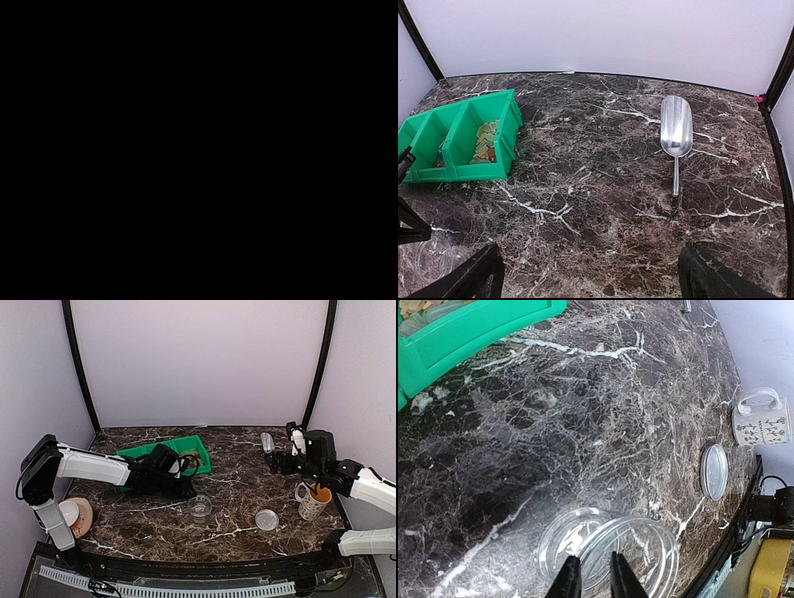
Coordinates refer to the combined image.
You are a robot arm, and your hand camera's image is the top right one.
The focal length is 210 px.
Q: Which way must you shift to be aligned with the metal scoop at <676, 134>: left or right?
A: Right.
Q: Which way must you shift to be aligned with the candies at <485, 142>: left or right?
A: Left.
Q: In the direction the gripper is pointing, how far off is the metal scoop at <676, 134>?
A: Approximately 24.6 centimeters.
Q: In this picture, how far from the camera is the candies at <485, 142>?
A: Approximately 42.3 centimeters.
